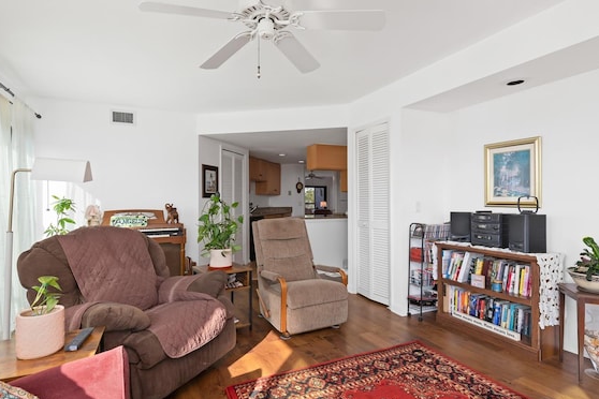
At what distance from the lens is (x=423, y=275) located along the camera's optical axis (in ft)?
11.8

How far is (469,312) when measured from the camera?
3135 millimetres

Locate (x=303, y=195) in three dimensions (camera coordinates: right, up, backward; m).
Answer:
(0.10, 0.10, -8.83)

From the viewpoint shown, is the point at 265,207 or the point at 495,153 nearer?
the point at 495,153

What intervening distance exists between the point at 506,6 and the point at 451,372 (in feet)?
8.13

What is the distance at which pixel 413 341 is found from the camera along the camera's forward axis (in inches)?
114

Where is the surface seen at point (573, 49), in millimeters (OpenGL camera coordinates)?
(1774, 969, -2205)

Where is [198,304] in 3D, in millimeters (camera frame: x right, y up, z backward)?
(-714, -736, -2351)

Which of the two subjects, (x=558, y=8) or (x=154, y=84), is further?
(x=154, y=84)

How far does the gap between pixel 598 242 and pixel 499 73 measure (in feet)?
4.83

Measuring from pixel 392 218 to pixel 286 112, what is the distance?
6.91 ft

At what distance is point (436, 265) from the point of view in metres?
3.45

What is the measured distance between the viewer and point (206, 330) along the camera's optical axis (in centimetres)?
218

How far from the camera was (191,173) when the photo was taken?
4.81 m

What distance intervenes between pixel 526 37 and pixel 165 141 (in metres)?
4.14

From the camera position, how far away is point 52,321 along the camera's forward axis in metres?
1.44

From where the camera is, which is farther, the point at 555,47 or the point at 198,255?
the point at 198,255

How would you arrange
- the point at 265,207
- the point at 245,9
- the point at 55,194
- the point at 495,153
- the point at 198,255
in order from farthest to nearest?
1. the point at 265,207
2. the point at 198,255
3. the point at 55,194
4. the point at 495,153
5. the point at 245,9

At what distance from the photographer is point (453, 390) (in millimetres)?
2117

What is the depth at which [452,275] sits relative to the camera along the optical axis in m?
3.28

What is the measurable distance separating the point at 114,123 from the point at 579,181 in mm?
4966

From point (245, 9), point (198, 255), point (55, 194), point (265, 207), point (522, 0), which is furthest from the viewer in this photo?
point (265, 207)

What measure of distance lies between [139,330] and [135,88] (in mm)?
2854
